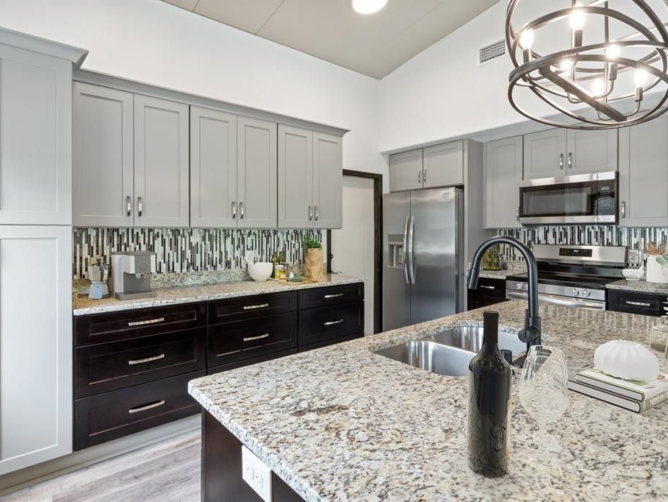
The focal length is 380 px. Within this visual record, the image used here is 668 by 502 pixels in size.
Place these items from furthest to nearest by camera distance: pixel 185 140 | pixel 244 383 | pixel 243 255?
pixel 243 255 > pixel 185 140 > pixel 244 383

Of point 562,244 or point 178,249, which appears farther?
point 562,244

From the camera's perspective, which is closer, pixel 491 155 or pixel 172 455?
pixel 172 455

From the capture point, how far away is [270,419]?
0.88m

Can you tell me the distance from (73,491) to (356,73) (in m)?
4.55

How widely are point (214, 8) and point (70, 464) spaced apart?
3.43m

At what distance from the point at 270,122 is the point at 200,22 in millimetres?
1013

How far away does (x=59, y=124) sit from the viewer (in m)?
2.05

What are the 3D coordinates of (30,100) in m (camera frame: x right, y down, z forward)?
(-1.60, -0.79, 1.96)

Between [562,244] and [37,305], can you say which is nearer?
[37,305]

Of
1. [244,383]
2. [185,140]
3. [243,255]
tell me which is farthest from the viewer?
[243,255]

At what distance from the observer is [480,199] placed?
4.19 meters

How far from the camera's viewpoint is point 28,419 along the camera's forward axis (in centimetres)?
198

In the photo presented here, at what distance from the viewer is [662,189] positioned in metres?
3.07

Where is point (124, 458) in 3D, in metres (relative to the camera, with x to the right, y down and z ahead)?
(-1.28, 1.26, 2.29)

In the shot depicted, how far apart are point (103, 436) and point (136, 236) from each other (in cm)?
141

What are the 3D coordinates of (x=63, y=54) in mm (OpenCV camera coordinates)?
(-1483, -1077, 2044)

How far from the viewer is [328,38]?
3.79 meters

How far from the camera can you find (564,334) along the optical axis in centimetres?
164

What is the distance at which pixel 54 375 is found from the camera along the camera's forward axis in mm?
2042

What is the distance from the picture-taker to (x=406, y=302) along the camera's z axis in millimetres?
4408

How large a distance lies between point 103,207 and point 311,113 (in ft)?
7.79

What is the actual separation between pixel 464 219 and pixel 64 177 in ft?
11.3
